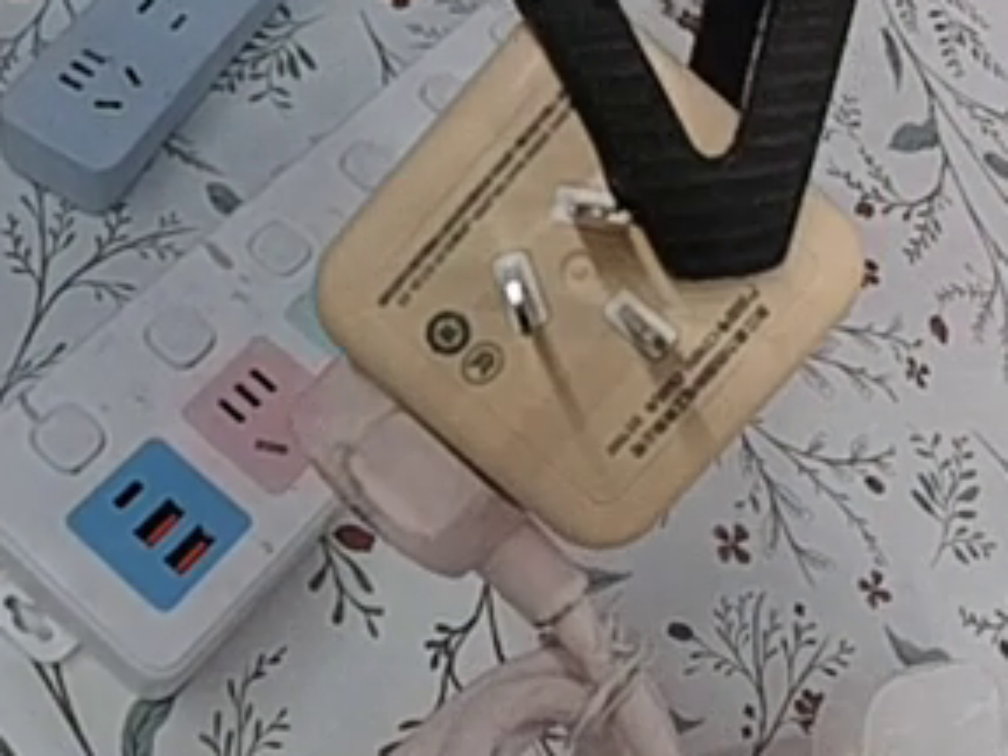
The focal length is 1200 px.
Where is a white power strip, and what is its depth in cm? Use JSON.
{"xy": [145, 488], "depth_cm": 28.4}
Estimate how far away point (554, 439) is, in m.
0.148
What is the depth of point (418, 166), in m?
0.148
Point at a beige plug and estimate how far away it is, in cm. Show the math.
Position in the image: (495, 295)
Edges: (424, 140), (748, 419)
Apparent size = sqrt((748 - 424)^2 + (419 - 140)^2) = 428 px
Physical size ≈ 5.4 cm
Distance from the camera = focal length * physical size / apparent size = 1200 * 5.4 / 428 = 15.1 cm
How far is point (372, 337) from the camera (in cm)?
15.0
